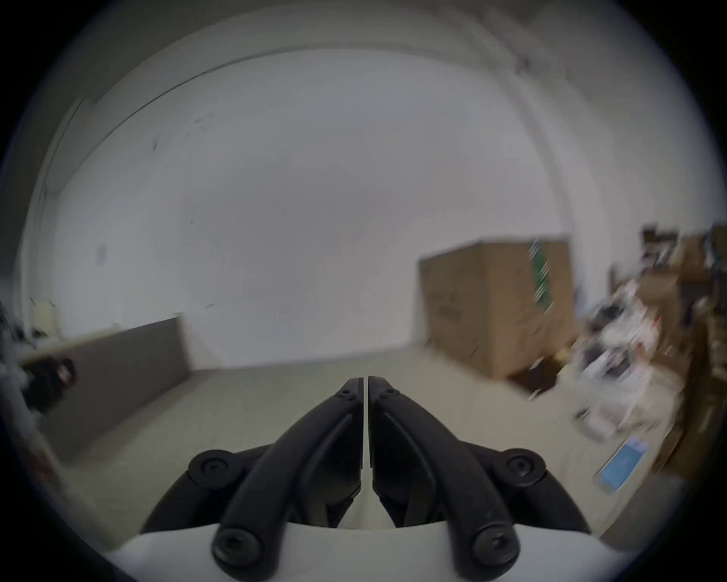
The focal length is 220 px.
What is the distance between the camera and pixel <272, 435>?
51cm
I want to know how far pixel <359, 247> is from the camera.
118cm
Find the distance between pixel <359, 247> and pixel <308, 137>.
82cm
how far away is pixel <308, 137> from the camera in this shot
112cm
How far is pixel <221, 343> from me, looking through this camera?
109cm
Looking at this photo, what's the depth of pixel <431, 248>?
122cm
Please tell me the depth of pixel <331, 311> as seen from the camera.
117cm
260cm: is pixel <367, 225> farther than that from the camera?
No
